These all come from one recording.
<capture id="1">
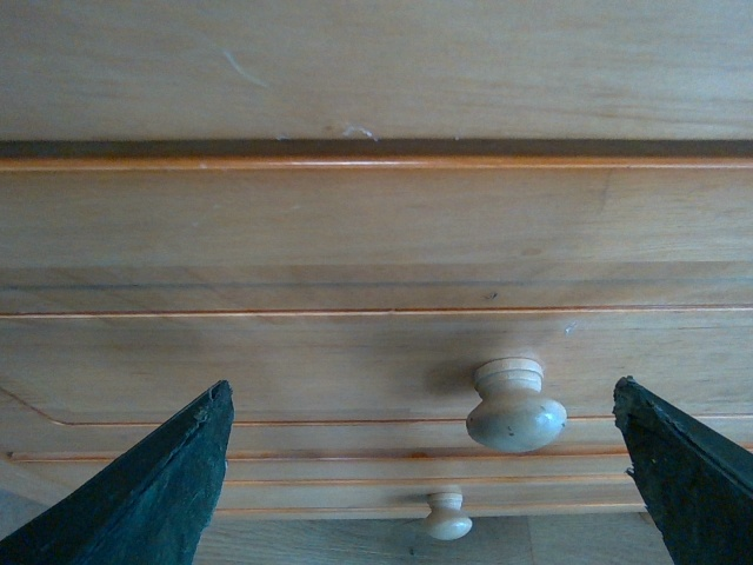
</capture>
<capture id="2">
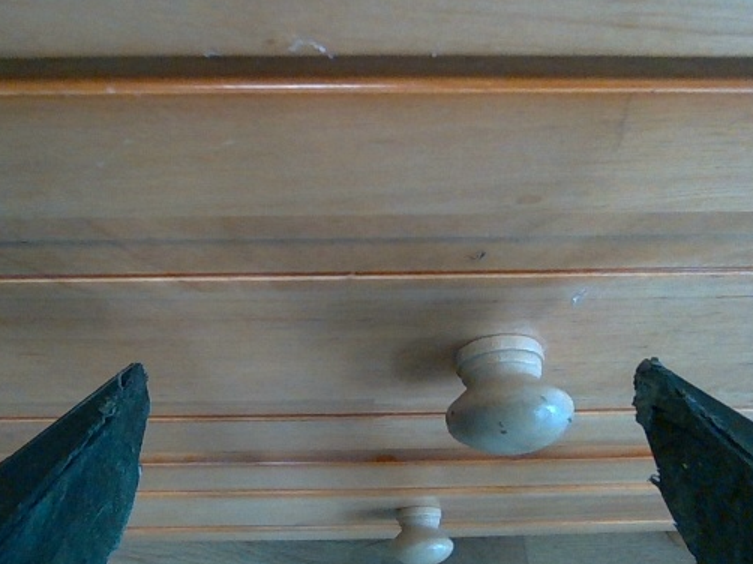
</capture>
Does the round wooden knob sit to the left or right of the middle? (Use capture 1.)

Right.

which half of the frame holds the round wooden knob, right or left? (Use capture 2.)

Right.

